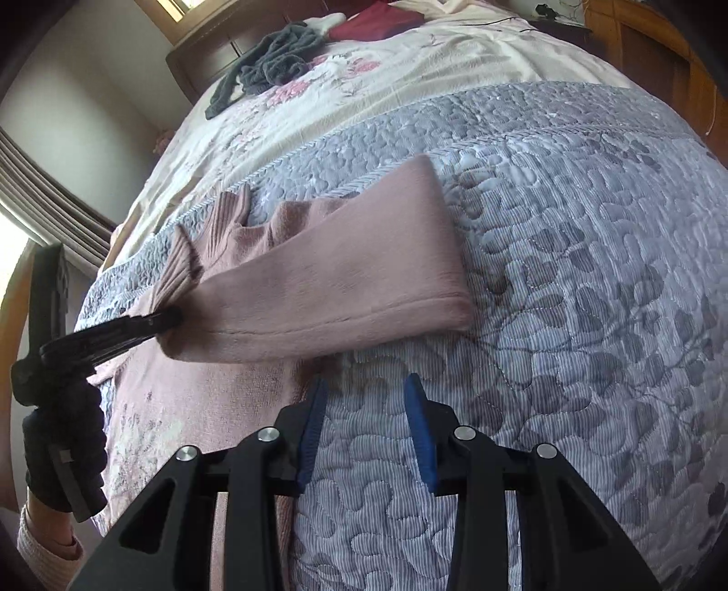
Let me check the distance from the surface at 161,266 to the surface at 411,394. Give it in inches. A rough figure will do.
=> 23 inches.
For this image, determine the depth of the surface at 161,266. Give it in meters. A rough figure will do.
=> 0.46 meters.
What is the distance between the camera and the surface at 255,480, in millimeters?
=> 57 millimeters.
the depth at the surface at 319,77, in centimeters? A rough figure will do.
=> 55 centimeters.
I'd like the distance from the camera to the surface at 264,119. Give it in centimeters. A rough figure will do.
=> 57 centimeters.
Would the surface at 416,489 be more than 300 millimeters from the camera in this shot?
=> No.
